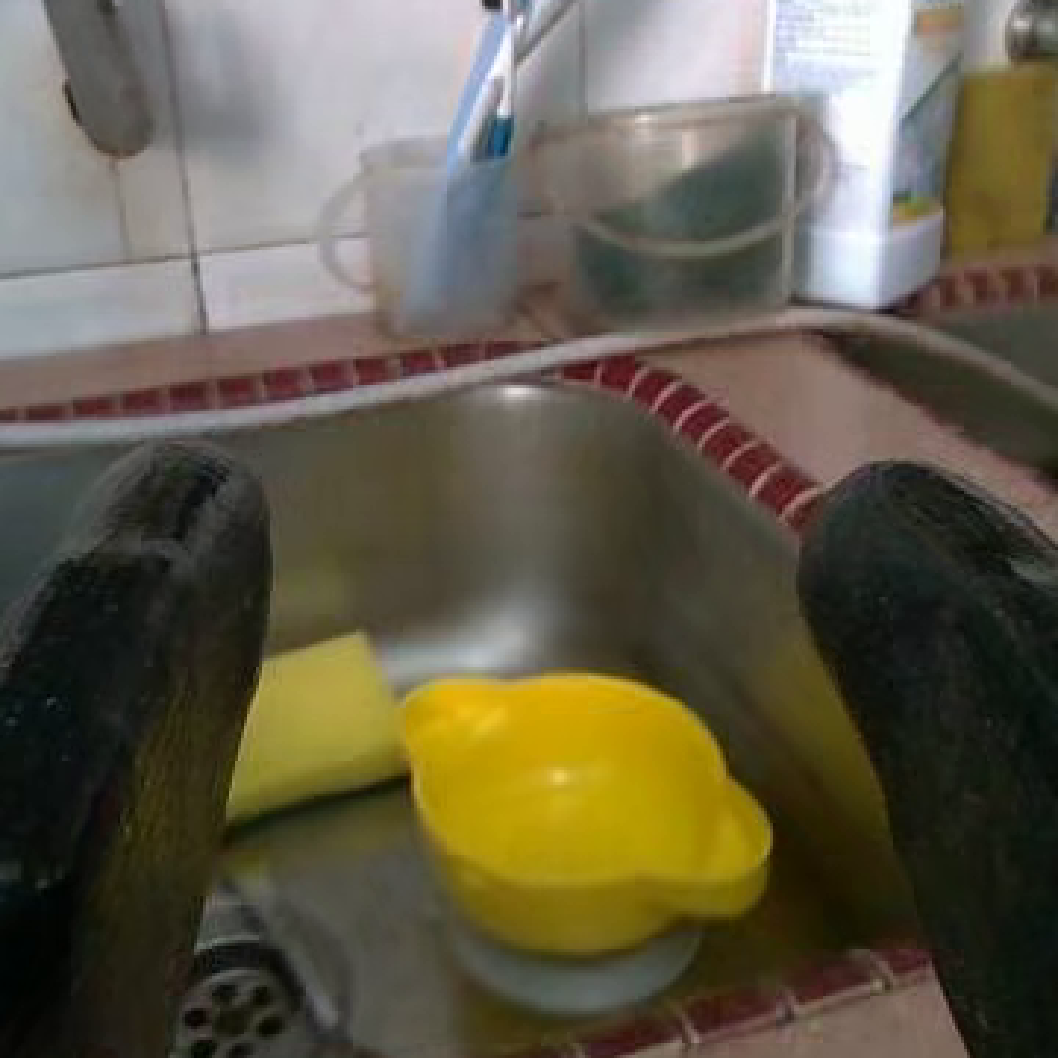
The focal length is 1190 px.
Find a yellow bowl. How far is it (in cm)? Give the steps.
Pixel: (580, 806)
Opposite edges: (578, 675), (597, 956)
Span in the image = sqrt((597 - 578)^2 + (956 - 675)^2) = 282 px
Actual span: about 10.3 cm
Distance from the camera = focal length * actual span / span in the image = 1190 * 10.3 / 282 = 43.5 cm
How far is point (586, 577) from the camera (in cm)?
50.7
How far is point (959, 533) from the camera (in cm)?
8.6
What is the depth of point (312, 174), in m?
0.54
